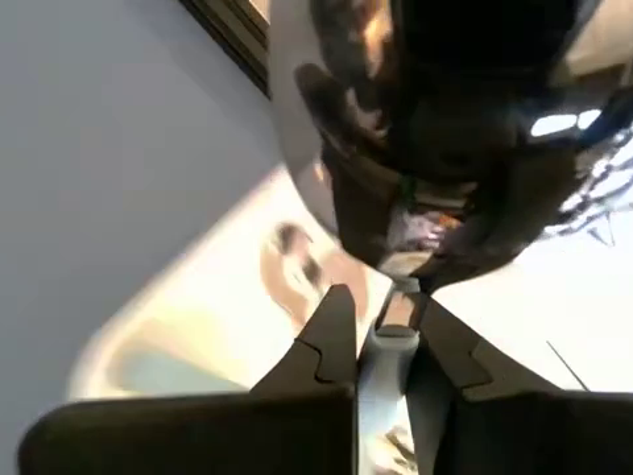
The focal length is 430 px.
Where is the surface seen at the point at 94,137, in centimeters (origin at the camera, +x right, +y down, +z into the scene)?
(-10.1, -4.5, 19.8)

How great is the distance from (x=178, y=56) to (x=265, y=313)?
138mm

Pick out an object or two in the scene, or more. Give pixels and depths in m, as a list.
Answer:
- shiny spoon (466, 120): 0.065 m

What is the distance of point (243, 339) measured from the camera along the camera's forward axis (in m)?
0.214

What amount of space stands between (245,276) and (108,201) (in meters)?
0.072

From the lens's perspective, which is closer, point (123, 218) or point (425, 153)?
point (425, 153)

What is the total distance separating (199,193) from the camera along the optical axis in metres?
0.215

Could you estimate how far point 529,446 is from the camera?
4.1 centimetres

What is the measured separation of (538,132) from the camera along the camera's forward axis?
0.064m

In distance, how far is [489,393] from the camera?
0.057m

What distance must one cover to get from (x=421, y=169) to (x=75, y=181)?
0.173 meters

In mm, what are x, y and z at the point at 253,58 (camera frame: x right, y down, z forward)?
(-33, -95, 228)

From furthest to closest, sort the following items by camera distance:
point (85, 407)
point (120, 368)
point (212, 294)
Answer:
1. point (212, 294)
2. point (120, 368)
3. point (85, 407)

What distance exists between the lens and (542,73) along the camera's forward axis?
60 millimetres

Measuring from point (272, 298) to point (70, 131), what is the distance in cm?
12.1

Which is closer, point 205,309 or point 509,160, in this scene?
point 509,160

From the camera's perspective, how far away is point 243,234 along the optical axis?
0.222 meters

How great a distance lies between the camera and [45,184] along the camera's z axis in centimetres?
18.7
